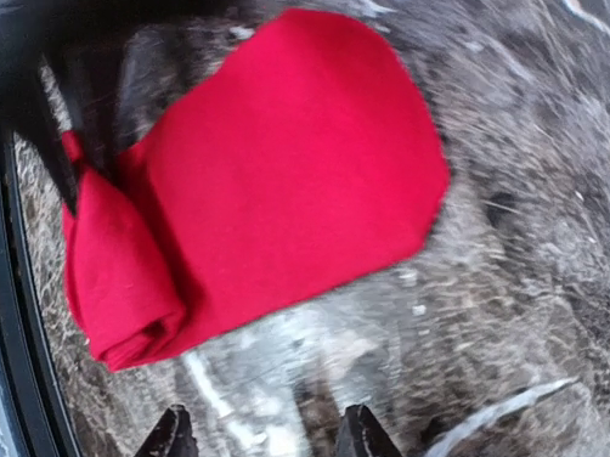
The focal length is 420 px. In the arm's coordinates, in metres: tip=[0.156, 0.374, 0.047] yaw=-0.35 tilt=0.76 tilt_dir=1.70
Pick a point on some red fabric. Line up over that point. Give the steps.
Red fabric: pixel (293, 178)
Spot straight below the gripper: (322, 394)
Error right in the image ≈ -0.006 m
Error up in the image ≈ 0.061 m
Image right, in the arm's axes = (cos(yaw), sin(yaw)) = (cos(-0.35), sin(-0.35)) = (0.939, -0.343)
Image up, in the arm's axes = (-sin(yaw), cos(yaw)) = (0.343, 0.939)
Move = error right × image right + error up × image up = -0.006 × (0.939, -0.343) + 0.061 × (0.343, 0.939) = (0.015, 0.059) m
Goal = tip + move = (0.156, 0.374) + (0.015, 0.059) = (0.171, 0.433) m
Length of the move = √(0.015² + 0.059²) = 0.061 m
Lined up before moving (within 0.02 m)? 0.061 ≥ 0.02, so no
